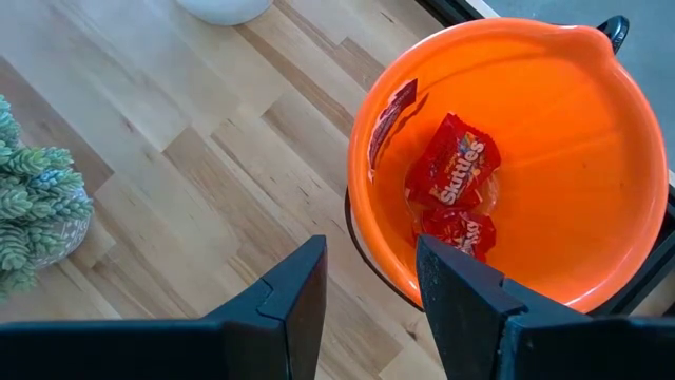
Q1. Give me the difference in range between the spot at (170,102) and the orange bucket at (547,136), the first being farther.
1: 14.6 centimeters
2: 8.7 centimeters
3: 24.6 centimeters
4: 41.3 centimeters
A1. 2

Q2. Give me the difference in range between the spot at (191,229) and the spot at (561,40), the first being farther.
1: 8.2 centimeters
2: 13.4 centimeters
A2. 2

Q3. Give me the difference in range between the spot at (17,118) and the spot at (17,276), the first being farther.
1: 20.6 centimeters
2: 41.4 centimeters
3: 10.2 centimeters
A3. 3

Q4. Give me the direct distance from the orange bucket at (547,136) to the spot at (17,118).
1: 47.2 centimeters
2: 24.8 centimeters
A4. 1

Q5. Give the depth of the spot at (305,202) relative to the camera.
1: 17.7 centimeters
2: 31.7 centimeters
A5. 2

